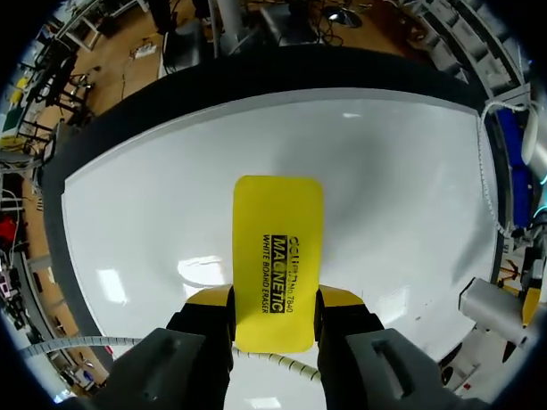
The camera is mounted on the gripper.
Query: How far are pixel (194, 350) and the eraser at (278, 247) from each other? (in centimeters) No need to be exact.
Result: 6 centimeters or so.
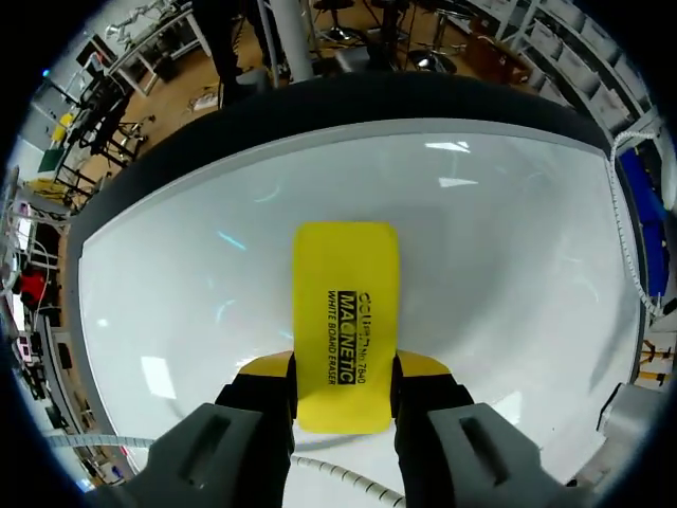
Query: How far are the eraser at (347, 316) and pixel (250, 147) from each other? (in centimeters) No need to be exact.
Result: 15 centimeters or so.
